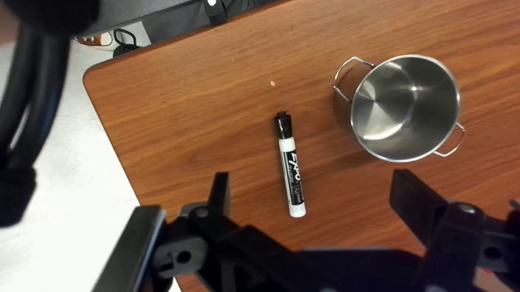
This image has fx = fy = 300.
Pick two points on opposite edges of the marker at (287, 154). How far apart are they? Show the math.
True size ≈ 11.9 cm
Opposite edges: (281, 111), (298, 217)
Size in pixels = √((298 - 281)² + (217 - 111)²) = 107 px
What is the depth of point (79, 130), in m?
1.061
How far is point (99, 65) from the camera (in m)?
0.308
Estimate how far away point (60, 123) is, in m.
1.052
